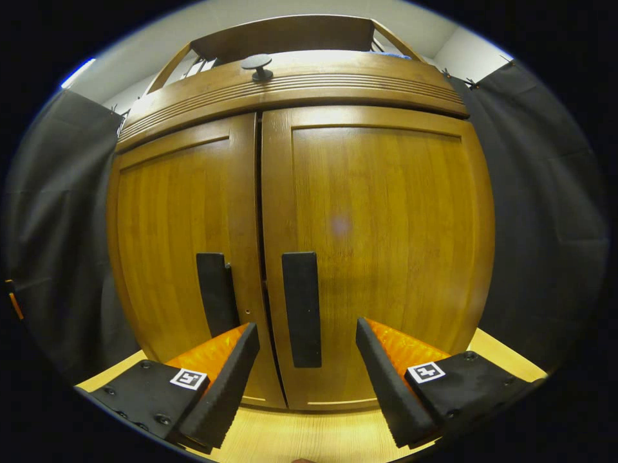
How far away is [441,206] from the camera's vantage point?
0.187m

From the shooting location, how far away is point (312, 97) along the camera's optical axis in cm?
19.3

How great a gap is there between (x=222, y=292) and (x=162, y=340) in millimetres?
207

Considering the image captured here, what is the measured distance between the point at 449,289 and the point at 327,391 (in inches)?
8.88

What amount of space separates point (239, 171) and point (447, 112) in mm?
280

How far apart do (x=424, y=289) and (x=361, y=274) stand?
0.253 feet

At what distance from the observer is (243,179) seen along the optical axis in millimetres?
202

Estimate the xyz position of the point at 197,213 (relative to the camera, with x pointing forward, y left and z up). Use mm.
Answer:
(210, 126, 24)

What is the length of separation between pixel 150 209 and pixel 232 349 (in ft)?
0.773

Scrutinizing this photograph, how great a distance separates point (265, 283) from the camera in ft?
0.683

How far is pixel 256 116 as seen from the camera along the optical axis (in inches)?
7.91

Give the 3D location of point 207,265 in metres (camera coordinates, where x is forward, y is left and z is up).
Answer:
(0.186, 0.101, -0.038)

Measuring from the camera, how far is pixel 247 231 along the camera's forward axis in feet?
0.668

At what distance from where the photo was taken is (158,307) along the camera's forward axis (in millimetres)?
224

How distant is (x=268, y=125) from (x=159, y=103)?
0.232 m

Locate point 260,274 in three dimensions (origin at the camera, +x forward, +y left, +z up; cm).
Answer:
(20.4, 5.0, -5.0)

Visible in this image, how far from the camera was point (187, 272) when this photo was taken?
0.711 ft

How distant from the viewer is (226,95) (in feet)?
0.669
